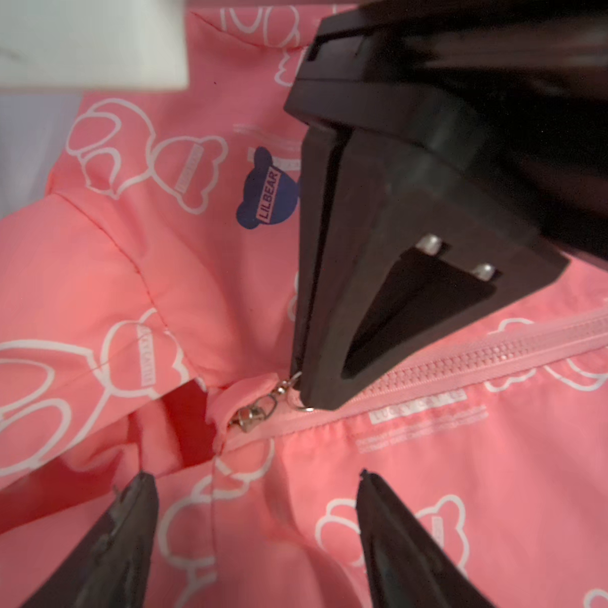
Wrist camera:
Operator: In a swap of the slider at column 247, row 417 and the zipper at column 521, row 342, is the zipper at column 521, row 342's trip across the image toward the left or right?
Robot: Left
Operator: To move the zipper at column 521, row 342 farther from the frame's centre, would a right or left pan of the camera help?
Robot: Left
